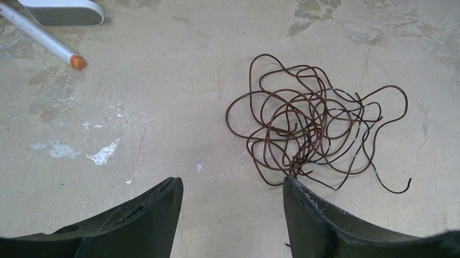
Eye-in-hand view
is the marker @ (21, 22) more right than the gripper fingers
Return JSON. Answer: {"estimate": false}
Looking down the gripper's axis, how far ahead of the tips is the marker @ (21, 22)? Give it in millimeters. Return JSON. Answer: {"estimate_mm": 156}
